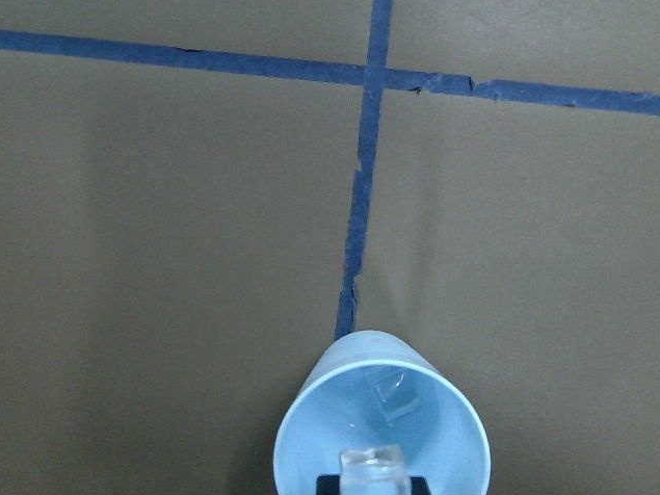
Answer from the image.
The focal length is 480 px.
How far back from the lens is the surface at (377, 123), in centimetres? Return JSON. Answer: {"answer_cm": 24.1}
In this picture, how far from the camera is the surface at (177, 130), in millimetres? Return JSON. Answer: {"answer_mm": 245}
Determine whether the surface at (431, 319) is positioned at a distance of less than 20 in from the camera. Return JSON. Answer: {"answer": true}
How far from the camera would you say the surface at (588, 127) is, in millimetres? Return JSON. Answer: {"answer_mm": 237}
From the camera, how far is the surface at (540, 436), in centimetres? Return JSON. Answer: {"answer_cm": 25.1}
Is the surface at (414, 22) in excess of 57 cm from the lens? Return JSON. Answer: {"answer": false}
